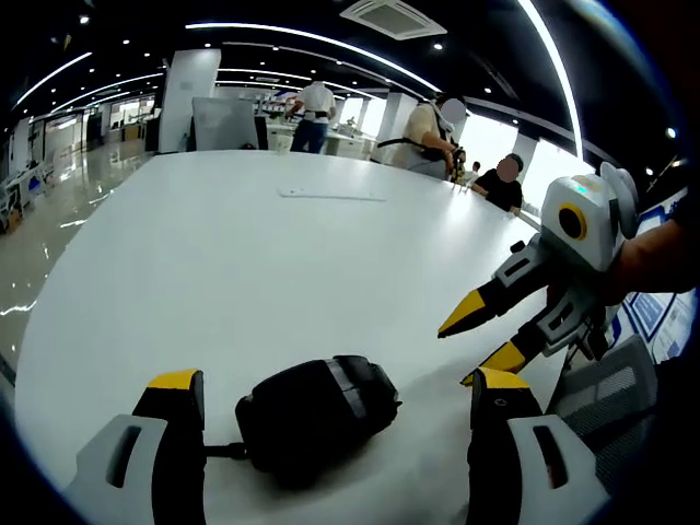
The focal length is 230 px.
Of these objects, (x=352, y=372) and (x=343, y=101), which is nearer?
(x=352, y=372)

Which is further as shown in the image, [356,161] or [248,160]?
[356,161]

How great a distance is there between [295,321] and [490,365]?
0.18 meters

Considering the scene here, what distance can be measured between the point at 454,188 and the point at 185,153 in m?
1.56

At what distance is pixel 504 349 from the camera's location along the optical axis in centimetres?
13.1

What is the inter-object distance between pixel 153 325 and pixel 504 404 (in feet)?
0.87

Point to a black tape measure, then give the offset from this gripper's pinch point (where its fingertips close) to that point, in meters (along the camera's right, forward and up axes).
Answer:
(316, 413), offset (-0.015, -0.036, 0.000)

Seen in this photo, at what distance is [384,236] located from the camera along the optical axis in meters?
0.43

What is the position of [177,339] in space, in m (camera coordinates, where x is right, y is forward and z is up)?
(-0.151, 0.161, -0.064)

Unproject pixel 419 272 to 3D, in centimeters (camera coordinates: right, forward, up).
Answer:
(11.5, 35.2, -0.8)

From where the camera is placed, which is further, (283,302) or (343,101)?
(343,101)

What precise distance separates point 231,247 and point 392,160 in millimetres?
1477

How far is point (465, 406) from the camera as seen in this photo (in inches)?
6.82

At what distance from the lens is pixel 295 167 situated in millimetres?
731

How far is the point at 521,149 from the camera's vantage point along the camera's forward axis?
3253mm

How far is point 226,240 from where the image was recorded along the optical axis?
0.30 meters

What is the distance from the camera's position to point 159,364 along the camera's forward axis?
13.4 cm

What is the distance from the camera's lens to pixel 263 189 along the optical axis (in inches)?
19.41
